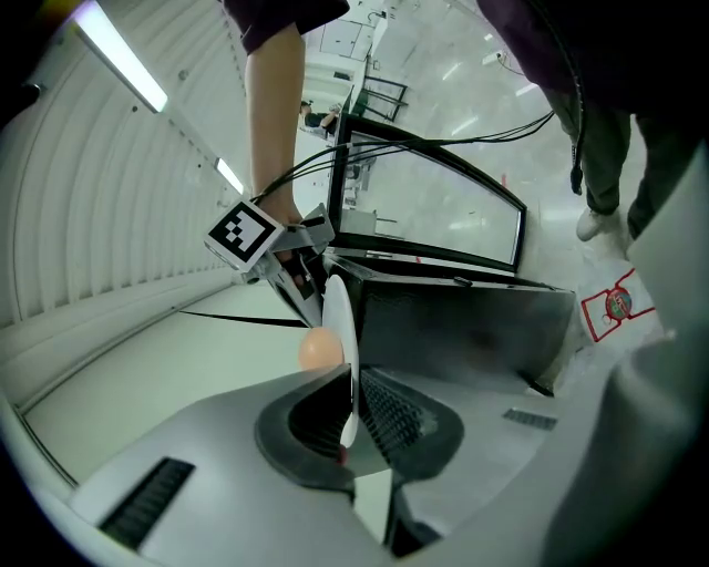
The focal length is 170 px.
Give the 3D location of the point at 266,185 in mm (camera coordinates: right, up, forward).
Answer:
(-116, 129, 189)

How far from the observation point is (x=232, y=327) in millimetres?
1368

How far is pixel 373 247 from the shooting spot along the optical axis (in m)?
0.484

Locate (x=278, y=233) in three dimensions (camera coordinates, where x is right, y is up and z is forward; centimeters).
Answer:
(-8.1, 5.4, 16.7)

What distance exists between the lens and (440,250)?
52.8 centimetres

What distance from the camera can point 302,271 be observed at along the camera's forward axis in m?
0.209

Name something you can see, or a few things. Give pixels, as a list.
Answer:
- plate (339,322)
- egg (320,350)

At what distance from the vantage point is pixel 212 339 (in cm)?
108.0

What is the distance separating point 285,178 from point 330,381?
9.28 inches

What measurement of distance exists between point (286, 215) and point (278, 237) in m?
0.060

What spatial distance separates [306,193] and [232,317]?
3.743m

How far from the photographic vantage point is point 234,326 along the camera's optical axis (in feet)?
4.585

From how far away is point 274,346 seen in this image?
1.212m

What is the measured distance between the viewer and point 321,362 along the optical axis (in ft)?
0.428
